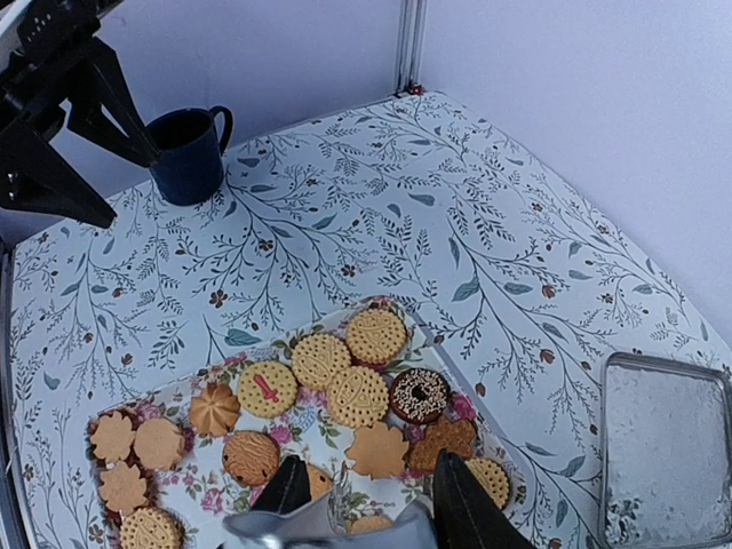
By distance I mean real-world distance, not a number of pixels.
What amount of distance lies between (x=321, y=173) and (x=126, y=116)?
0.973 feet

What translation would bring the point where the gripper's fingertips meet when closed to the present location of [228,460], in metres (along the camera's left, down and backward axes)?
(0.102, 0.084, -0.154)

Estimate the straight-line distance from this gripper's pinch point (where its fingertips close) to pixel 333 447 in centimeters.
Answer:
19.1

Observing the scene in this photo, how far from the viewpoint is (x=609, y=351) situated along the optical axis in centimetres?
32.3

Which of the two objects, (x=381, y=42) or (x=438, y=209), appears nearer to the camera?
(x=438, y=209)

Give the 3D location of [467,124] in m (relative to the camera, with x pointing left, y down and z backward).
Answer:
(-0.152, -0.225, -0.551)

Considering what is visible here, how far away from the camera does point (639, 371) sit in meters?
0.306

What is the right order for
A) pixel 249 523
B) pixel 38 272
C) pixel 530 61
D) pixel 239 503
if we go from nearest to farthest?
pixel 249 523
pixel 239 503
pixel 38 272
pixel 530 61

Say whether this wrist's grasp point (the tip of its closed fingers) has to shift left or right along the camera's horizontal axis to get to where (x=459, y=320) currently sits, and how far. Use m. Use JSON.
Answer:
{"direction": "right", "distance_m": 0.081}

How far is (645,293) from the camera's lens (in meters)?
0.368

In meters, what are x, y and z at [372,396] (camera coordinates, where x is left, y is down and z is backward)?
(-0.004, 0.092, -0.278)

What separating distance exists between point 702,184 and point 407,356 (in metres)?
0.376

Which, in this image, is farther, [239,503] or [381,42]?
[381,42]

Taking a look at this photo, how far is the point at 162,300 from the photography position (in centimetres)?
34.1

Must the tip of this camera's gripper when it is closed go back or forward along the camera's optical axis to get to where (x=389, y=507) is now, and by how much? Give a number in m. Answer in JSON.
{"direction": "forward", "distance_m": 0.146}

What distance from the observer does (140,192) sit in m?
0.434

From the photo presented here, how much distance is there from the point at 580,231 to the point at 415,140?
25.1cm

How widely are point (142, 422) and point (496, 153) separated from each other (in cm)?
52.3

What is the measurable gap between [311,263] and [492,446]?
232 millimetres

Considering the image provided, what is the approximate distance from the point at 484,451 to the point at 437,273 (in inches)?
6.83

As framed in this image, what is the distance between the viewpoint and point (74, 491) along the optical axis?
0.723ft

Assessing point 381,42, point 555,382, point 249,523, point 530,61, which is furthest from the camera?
point 381,42

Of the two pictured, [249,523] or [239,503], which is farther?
[239,503]

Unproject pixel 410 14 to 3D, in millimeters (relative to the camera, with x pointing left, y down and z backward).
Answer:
(-71, -425, -544)

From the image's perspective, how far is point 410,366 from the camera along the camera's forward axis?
1.016ft

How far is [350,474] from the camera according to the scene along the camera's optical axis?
0.254m

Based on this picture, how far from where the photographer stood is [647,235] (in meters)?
0.402
